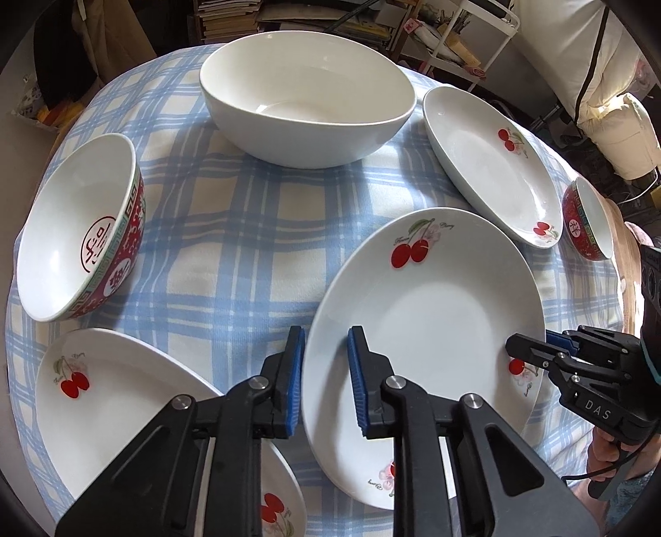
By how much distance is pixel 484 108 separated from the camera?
0.208 meters

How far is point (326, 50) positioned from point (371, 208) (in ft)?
0.451

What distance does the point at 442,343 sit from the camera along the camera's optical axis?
0.145 m

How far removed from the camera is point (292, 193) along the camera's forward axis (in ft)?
0.503

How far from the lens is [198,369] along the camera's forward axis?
0.365ft

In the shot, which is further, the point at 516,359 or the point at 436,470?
the point at 516,359

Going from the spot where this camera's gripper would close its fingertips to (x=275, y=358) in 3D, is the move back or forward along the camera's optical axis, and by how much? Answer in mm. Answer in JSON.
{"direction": "back", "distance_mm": 36}

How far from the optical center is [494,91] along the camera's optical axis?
2.921ft

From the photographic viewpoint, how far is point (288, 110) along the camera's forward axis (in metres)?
0.174

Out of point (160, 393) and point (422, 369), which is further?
point (422, 369)

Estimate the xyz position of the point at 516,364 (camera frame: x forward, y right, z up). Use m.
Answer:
(0.146, 0.146, -0.074)

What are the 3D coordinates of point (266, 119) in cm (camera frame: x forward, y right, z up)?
(9.6, -2.6, 6.5)

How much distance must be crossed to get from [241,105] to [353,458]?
23.5 centimetres

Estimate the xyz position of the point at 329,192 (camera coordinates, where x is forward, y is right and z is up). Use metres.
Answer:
(0.159, 0.002, 0.049)

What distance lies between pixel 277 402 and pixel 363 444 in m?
0.076

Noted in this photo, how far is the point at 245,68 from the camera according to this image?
134 millimetres

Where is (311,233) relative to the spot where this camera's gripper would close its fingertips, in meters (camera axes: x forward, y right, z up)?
(0.015, -0.008, 0.055)

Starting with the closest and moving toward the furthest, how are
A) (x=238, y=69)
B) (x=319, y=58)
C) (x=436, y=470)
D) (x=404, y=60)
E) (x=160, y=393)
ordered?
(x=436, y=470) → (x=160, y=393) → (x=238, y=69) → (x=319, y=58) → (x=404, y=60)

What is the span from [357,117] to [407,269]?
123 millimetres

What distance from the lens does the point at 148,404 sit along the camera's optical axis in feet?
0.338

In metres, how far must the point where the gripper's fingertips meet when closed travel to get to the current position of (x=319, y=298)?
0.020

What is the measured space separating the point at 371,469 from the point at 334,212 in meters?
0.154

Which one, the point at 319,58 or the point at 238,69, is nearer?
the point at 238,69

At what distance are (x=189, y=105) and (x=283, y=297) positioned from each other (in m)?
0.184

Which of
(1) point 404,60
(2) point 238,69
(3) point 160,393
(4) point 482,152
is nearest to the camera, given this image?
(3) point 160,393

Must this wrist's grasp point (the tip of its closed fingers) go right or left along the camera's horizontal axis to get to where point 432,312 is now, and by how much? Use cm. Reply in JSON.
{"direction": "right", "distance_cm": 6.6}

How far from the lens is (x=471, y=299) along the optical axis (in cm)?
15.7
